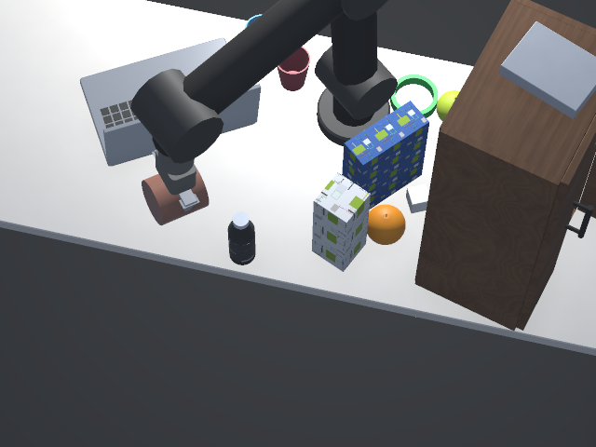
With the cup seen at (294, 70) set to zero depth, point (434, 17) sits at ninety-three centimetres.
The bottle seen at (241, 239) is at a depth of three hundred twenty-two centimetres.
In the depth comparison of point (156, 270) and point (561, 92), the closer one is point (561, 92).
